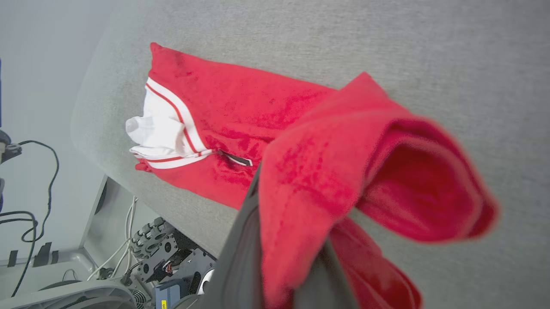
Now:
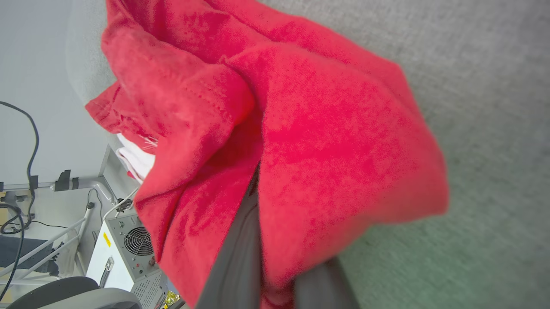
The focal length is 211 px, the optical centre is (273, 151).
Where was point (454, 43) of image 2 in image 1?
[275, 56]
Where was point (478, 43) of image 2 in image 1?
[281, 55]
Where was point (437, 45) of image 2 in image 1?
[270, 59]
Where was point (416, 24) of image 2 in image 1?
[264, 54]
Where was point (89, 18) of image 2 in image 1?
[103, 91]
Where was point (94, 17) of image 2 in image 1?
[108, 89]
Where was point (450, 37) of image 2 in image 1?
[274, 55]
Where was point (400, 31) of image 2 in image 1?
[259, 58]
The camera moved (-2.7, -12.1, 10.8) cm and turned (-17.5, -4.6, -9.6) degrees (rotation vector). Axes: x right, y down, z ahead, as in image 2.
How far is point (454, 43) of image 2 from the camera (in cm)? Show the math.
Same point in image 1: (275, 56)
Lens distortion: too large to triangulate
Depth by eye ≈ 7.6 cm
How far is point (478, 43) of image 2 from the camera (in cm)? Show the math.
Same point in image 1: (281, 55)
Lens distortion: too large to triangulate
Depth by eye ≈ 7.3 cm
